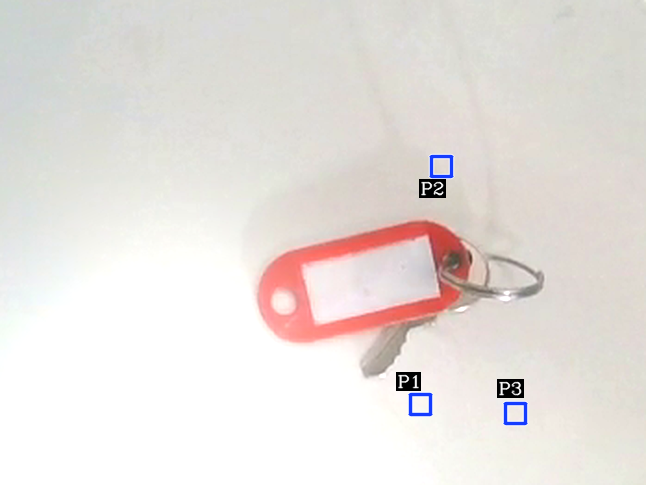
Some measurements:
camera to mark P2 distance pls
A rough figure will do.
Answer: 17 cm
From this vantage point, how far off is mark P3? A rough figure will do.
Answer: 17 cm
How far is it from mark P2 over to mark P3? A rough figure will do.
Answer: 6 cm
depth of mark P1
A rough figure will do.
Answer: 17 cm
